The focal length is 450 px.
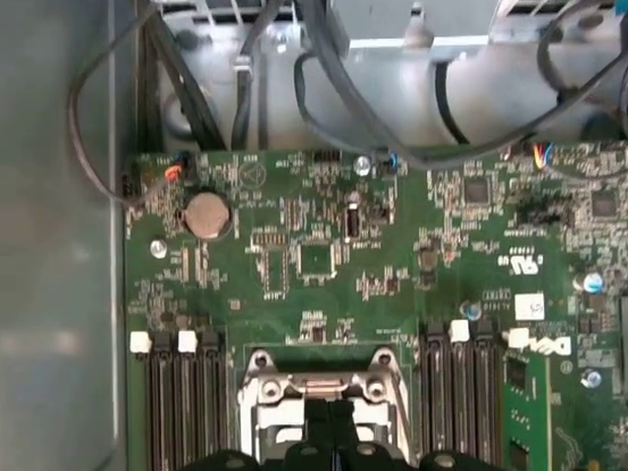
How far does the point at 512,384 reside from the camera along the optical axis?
18.6cm

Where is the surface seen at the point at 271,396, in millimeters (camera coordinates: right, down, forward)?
(-18, 71, 196)

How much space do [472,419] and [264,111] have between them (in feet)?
0.570

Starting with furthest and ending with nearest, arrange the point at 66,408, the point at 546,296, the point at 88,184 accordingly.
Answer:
the point at 546,296, the point at 88,184, the point at 66,408

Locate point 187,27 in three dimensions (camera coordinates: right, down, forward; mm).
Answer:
(-61, -100, 216)

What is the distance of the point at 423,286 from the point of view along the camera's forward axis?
0.673ft

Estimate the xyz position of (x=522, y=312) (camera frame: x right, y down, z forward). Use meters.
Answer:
(0.094, 0.035, 0.204)

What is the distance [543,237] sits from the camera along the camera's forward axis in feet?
0.677

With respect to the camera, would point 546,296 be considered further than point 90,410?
Yes

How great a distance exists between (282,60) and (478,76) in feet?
0.319

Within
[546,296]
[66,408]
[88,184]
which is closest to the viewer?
[66,408]

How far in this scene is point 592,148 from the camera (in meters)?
0.208

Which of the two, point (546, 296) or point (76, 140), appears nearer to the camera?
point (76, 140)

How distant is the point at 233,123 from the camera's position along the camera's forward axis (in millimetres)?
225

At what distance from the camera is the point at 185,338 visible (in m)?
0.187

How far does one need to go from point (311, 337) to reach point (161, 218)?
88mm

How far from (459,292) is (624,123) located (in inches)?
4.06

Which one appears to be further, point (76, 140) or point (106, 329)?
point (106, 329)

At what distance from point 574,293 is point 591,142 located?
7.0cm

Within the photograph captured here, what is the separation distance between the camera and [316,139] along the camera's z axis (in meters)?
0.222

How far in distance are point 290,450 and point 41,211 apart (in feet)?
0.370

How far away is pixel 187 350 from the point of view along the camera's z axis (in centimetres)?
18.7

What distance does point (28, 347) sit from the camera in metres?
0.140
